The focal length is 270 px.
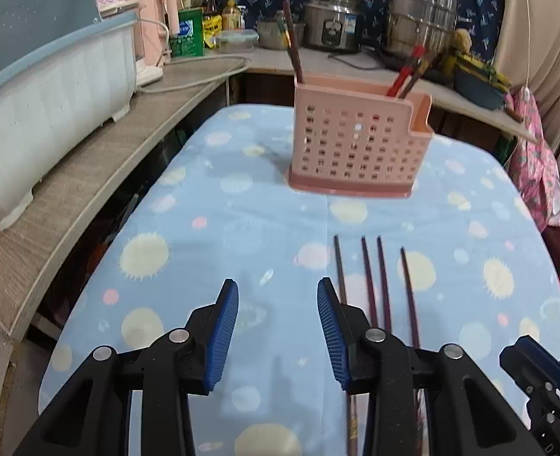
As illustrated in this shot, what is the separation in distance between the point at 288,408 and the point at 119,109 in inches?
19.16

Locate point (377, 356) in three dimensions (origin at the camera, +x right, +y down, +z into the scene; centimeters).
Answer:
(2.9, 3.9, 6.9)

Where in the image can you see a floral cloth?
(536,151)

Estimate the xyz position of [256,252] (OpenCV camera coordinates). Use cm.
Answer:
(-2.6, 2.7, 29.1)

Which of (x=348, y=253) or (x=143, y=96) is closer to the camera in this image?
(x=348, y=253)

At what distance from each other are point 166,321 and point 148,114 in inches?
13.56

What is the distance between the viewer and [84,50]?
0.219 meters

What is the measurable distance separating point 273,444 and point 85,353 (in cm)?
19.8

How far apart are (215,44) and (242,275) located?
961mm

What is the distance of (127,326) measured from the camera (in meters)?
0.222

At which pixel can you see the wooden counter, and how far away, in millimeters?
(103,177), 273 millimeters

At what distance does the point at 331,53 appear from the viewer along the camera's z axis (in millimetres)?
826

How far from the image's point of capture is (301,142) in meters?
0.311

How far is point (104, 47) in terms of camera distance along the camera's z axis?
0.825 ft

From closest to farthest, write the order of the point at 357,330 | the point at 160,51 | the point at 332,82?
the point at 357,330, the point at 332,82, the point at 160,51

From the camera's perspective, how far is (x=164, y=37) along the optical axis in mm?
550

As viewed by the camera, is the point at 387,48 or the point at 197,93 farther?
the point at 387,48

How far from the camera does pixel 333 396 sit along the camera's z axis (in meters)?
0.193

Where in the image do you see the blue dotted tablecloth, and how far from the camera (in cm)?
(211, 216), 32.2 cm

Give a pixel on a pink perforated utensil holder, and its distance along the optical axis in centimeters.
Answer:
(358, 142), 29.7 centimeters

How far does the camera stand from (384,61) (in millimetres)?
761
